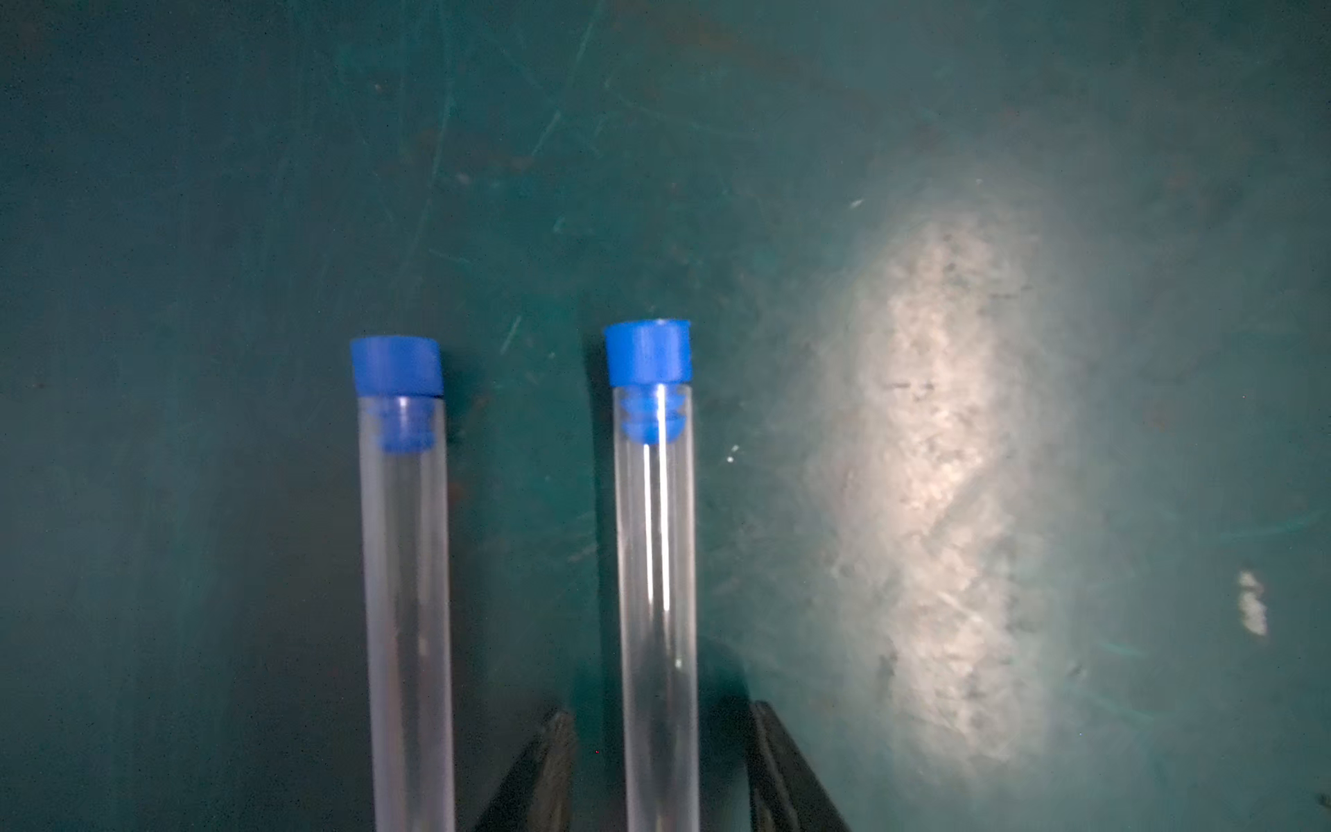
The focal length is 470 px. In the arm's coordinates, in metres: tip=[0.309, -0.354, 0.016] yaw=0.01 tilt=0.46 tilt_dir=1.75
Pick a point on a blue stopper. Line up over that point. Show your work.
Blue stopper: at (647, 360)
Spot straight below the gripper: (657, 718)
Error right in the picture ~ 0.000 m
Error up in the picture ~ 0.066 m
Picture right, in the arm's axes = (cos(yaw), sin(yaw)) = (cos(0.01), sin(0.01)) = (1.000, 0.010)
Picture up, in the arm's axes = (-sin(yaw), cos(yaw)) = (-0.010, 1.000)
Move = error right * picture right + error up * picture up = 0.000 * (1.000, 0.010) + 0.066 * (-0.010, 1.000) = (-0.001, 0.066) m
Target = tip + move = (0.309, -0.354) + (-0.001, 0.066) = (0.308, -0.288) m
Distance to move = sqrt((-0.001)**2 + 0.066**2) = 0.066 m
Lined up already (within 0.02 m)? 0.066 >= 0.02, so no
